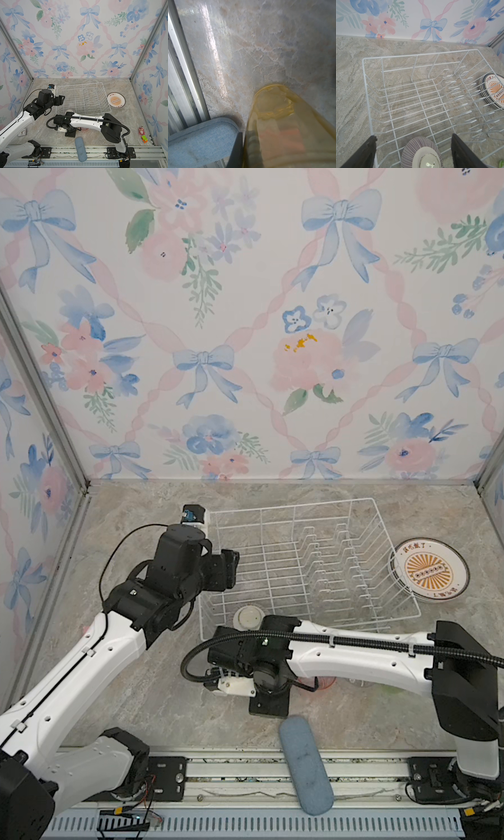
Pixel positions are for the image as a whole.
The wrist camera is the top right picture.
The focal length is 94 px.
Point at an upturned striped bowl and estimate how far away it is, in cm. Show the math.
Location: (410, 151)
Endpoints: (402, 152), (439, 152)
Span in pixels = 439 - 402 = 37 px
True span ≈ 9.6 cm
Depth = focal length × true span / span in pixels = 94 × 9.6 / 37 = 24.4 cm
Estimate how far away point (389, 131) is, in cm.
27.5
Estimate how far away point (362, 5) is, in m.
0.363
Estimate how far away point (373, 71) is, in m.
0.370
